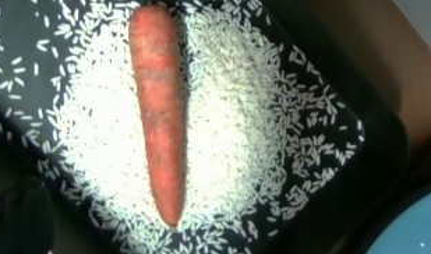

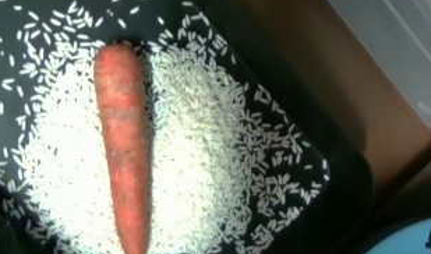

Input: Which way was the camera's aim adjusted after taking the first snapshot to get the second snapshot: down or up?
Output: up
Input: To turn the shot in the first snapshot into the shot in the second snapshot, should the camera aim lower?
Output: no
